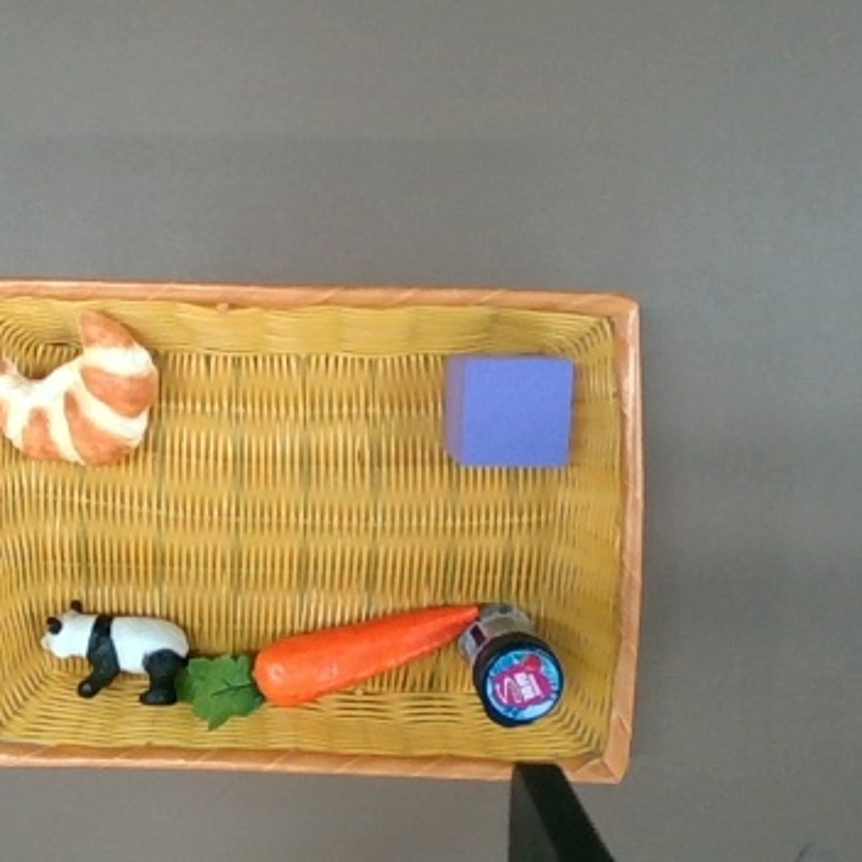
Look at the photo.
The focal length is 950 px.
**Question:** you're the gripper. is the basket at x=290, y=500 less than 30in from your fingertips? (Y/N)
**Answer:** Y.

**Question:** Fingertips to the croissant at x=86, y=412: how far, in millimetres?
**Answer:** 409mm.

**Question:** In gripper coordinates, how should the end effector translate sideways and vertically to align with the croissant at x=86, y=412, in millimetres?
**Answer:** Left 110mm / up 56mm.

